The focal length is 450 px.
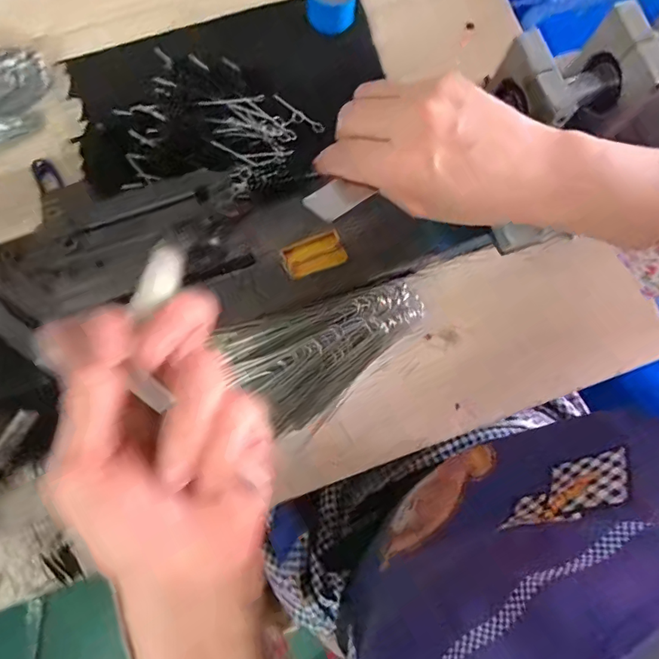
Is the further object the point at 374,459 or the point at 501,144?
the point at 374,459

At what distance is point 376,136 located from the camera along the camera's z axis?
0.784ft

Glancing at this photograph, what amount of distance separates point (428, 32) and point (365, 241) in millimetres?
276

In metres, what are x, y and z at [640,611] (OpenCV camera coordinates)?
(0.114, 0.104, 0.162)

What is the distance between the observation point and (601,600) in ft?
0.56

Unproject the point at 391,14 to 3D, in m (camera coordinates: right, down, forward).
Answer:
(0.069, -0.351, 0.504)

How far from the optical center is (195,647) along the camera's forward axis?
7.65 inches

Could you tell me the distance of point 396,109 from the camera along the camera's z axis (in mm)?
233

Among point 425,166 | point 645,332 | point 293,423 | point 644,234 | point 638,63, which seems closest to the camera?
point 425,166

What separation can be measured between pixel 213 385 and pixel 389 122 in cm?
16.1

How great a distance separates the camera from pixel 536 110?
285 millimetres

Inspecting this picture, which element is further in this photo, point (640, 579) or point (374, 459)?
point (374, 459)

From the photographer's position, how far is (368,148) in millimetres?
244

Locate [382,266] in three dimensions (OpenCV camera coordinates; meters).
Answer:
(0.049, -0.058, 0.411)

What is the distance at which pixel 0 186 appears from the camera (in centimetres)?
44.0

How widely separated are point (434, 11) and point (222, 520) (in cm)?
56.0

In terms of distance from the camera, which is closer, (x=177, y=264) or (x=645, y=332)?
(x=177, y=264)

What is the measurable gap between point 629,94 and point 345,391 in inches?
11.93

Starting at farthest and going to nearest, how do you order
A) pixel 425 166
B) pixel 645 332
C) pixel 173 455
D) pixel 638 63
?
pixel 645 332 > pixel 638 63 > pixel 425 166 > pixel 173 455

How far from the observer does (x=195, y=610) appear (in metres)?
0.19

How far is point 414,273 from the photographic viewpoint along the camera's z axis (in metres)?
0.44

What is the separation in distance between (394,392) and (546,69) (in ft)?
0.89

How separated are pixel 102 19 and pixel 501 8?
42.9cm
